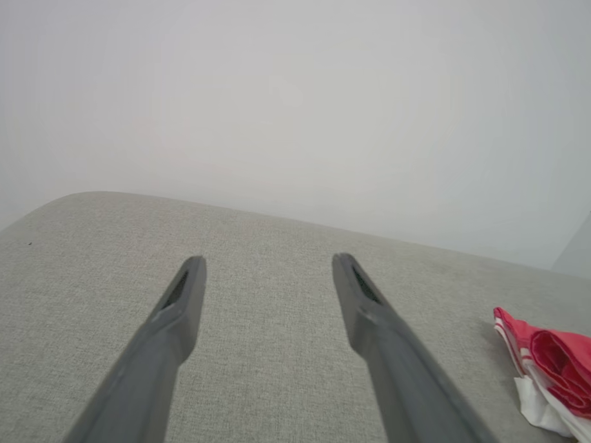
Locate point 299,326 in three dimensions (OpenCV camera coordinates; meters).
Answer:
(0.004, 0.096, 0.283)

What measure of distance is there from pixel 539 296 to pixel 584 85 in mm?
470

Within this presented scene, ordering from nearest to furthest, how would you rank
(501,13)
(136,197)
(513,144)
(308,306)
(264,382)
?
(264,382), (308,306), (136,197), (501,13), (513,144)

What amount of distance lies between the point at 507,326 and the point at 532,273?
268mm

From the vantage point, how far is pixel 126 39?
20.54 inches

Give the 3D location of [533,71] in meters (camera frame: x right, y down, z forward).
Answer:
(0.442, -0.279, 0.609)

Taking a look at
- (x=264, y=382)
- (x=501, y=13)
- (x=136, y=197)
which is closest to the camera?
(x=264, y=382)

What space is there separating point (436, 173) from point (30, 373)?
2.300 ft

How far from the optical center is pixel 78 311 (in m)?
0.25

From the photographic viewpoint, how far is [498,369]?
0.29 meters

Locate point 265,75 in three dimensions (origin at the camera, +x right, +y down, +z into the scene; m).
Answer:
(-0.053, -0.260, 0.568)

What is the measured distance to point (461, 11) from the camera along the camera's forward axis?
0.56 metres

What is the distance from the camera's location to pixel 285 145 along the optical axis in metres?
0.62

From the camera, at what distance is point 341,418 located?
0.22 m

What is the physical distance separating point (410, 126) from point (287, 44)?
273mm

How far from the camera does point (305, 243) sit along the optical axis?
430mm

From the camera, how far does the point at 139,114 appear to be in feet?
1.87

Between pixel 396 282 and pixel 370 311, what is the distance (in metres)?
0.33

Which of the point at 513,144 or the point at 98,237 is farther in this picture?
the point at 513,144

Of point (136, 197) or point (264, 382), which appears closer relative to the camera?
point (264, 382)

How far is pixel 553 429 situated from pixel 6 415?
15.53 inches

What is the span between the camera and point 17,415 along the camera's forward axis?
169mm

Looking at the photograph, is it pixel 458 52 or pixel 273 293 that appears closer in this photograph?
pixel 273 293
